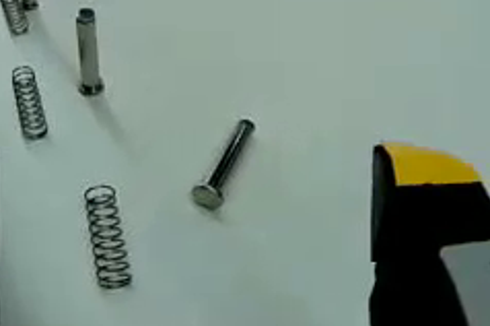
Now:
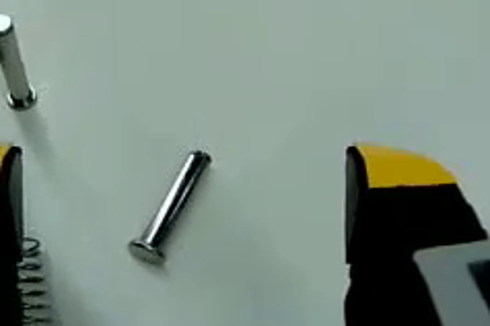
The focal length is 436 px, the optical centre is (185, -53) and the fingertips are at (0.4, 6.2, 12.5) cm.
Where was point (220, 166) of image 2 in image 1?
[262, 133]
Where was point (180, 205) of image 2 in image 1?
[229, 159]
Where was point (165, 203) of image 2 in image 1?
[220, 156]
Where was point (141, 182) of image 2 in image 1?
[195, 144]
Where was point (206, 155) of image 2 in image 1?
[251, 123]
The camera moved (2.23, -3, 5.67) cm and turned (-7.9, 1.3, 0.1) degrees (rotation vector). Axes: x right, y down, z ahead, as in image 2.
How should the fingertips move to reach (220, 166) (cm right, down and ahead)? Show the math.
Match in image 1: (262, 133)
Lens distortion: large, but it mostly cancels out here
With the camera's turn undone = (262, 133) rotated by (7.9, -1.3, -0.1) degrees = (249, 65)
Shift in y = 65 - 166 = -101 px
Pixels from centre = 65 - (-53) = 118 px
Depth = (focal length * move down - pixels from centre * move ahead) / shift = (436 * (-3) - 118 * 5.67) / (-101) = (-1308 - 669.06) / (-101) = -1977.06 / (-101) = 19.6 cm
Right of the camera: about 1.8 cm
Down from the camera: about 10.8 cm
From the fingertips = (right, down, depth) - fingertips = (1.8, 10.8, 19.6) - (0.4, 6.2, 12.5) = (1.4, 4.6, 7.1) cm
Would the fingertips close on that exact spot? no
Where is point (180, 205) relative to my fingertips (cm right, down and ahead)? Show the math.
Match in image 1: (229, 159)
Lens distortion: too large to triangulate
Depth by eye: about 16.5 cm
Right of the camera: about -0.2 cm
Down from the camera: about 11.1 cm
From the fingertips = (right, down, depth) - fingertips = (-0.2, 11.1, 16.5) - (0.4, 6.2, 12.5) = (-0.6, 4.9, 4.0) cm
Would the fingertips close on that exact spot? no
